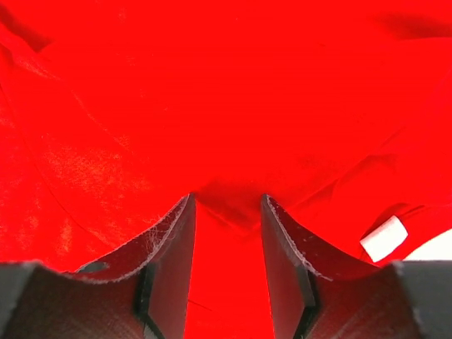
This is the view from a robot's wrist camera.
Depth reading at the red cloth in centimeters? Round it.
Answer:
15 cm.
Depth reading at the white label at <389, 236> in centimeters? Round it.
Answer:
19 cm.
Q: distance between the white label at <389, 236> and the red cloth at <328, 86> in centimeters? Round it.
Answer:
10 cm.
